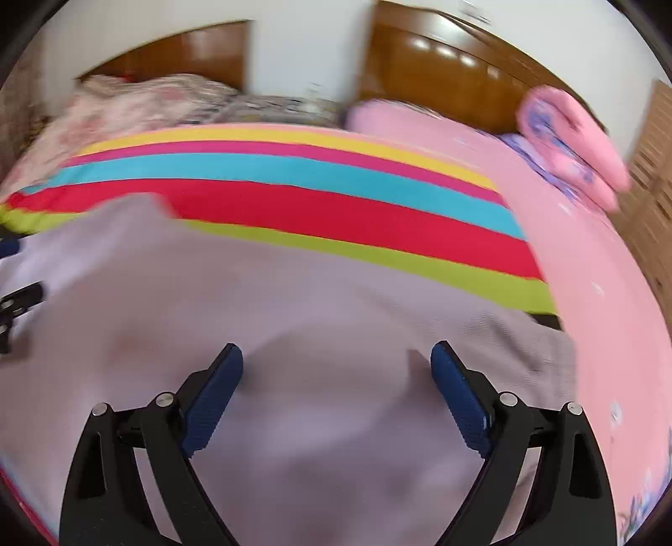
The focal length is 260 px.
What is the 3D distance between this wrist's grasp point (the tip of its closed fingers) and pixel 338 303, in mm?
26

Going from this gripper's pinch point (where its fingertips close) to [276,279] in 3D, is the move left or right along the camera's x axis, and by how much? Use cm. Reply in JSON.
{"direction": "left", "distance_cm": 3.7}

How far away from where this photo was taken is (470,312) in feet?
0.468

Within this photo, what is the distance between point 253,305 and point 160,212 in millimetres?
131

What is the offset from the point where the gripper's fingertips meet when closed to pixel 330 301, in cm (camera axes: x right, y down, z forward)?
(-0.5, -2.4, 1.2)

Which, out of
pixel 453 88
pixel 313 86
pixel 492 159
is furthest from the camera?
pixel 313 86

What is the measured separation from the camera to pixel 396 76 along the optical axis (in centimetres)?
94.5

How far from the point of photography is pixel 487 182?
0.337 metres

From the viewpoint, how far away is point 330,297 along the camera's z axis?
14.3 centimetres

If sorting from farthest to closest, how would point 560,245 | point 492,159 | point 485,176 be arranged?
1. point 492,159
2. point 560,245
3. point 485,176

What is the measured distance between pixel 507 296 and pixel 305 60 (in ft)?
4.868

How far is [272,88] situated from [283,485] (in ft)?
5.321

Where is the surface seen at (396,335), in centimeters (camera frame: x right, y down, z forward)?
(3.1, 3.0, 13.4)

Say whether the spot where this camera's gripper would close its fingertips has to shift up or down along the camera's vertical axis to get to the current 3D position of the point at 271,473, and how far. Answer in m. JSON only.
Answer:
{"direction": "down", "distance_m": 0.051}

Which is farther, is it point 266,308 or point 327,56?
point 327,56

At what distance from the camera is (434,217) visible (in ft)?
0.802

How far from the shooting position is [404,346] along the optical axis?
130 millimetres

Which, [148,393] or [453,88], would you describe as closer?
[148,393]

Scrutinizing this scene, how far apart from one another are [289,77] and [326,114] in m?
0.437

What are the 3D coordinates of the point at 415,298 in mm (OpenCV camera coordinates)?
(45, 11, 147)

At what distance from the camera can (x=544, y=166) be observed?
31.43 inches

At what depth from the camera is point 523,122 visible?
2.999 feet

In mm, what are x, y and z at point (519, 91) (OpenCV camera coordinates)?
(979, -1011, 858)

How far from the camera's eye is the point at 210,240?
6.46 inches

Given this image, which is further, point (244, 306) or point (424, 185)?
point (424, 185)

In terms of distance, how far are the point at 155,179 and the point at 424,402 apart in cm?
33.3

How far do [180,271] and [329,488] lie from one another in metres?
0.150
